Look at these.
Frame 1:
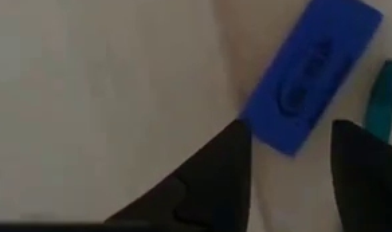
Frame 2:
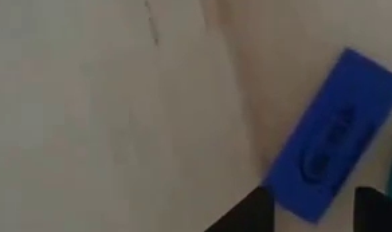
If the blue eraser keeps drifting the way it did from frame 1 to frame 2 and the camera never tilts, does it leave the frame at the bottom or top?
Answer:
Bottom
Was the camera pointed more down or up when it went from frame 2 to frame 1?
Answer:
Down
